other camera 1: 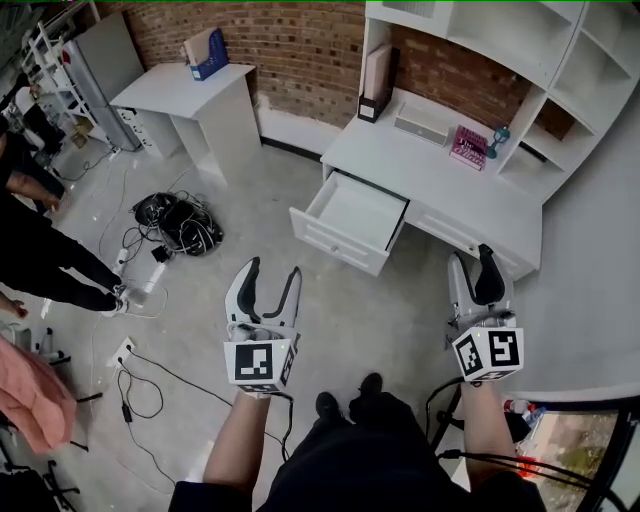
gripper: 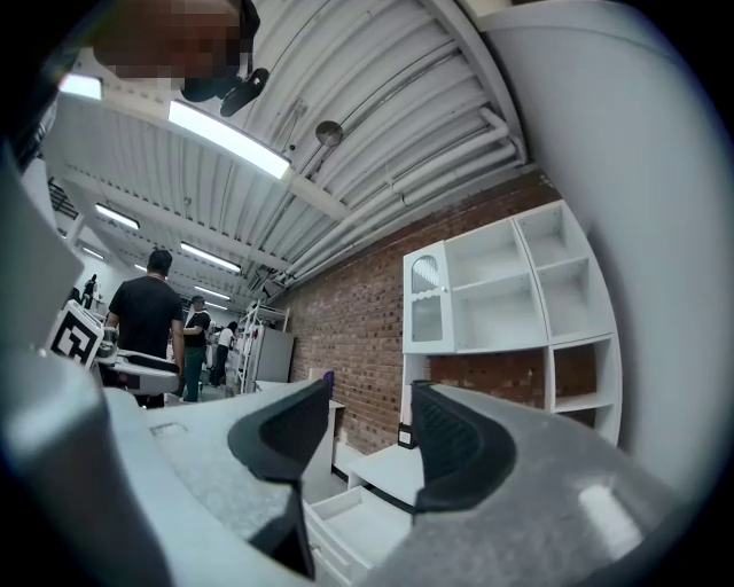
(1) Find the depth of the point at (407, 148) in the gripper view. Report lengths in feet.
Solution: around 4.3 ft
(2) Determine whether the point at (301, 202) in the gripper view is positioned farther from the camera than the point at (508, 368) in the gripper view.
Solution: yep
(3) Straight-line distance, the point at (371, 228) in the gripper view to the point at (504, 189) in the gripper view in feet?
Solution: around 4.4 ft
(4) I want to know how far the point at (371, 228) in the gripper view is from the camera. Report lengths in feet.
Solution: around 6.2 ft
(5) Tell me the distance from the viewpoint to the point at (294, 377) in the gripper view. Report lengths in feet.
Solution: around 7.9 ft
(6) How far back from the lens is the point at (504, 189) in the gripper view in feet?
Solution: around 3.5 ft
